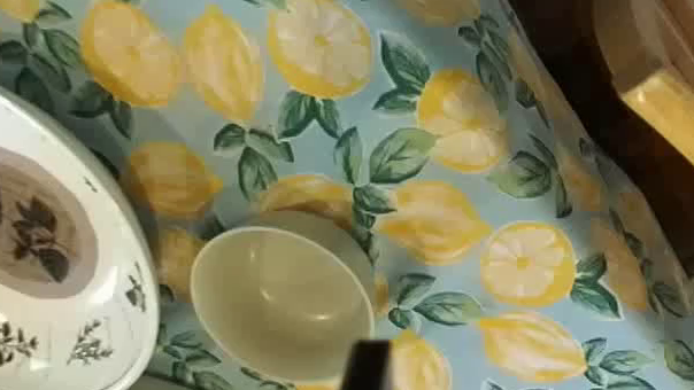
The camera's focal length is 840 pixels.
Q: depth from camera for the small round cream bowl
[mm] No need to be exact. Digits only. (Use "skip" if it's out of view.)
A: 715
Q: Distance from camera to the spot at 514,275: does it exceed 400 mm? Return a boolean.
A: true
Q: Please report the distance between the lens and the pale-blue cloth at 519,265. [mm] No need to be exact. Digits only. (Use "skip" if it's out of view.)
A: 640
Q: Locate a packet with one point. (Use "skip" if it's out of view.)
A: skip
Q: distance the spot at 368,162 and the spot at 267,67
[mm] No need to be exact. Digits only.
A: 99
